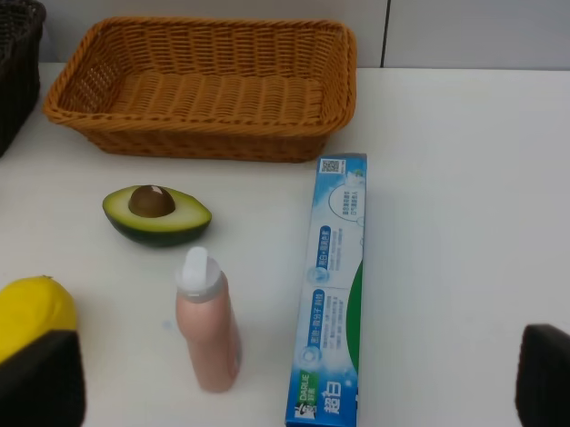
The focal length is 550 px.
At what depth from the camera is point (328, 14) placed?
623 mm

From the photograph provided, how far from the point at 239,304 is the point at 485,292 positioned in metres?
0.20

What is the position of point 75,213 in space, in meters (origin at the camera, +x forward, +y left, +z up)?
(0.523, 0.198, 0.000)

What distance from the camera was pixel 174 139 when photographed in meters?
0.53

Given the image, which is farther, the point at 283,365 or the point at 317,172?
the point at 317,172

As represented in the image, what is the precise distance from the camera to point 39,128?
24.15 inches

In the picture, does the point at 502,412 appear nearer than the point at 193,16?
Yes

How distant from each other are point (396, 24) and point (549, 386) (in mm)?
581

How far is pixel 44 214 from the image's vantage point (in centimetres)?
52.4

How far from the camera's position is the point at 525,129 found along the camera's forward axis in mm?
583

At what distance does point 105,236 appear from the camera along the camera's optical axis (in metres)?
0.50

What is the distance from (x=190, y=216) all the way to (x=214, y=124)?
8.8 centimetres

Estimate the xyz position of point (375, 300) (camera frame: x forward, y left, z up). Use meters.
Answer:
(0.444, -0.073, -0.070)

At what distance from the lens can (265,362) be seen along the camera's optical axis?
16.17 inches

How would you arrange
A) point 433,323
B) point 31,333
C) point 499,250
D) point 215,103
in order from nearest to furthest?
point 31,333, point 433,323, point 499,250, point 215,103

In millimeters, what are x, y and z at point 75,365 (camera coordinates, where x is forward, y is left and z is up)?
(112, 42, -31)

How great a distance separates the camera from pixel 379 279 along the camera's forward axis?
45.8 cm

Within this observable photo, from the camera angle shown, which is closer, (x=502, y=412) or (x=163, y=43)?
(x=502, y=412)

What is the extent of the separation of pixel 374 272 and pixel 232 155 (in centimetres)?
19.0

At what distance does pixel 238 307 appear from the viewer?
445mm

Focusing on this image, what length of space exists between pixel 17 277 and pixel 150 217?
12.7 cm

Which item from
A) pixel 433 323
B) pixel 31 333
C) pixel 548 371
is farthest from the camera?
pixel 433 323

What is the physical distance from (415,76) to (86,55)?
1.220 feet
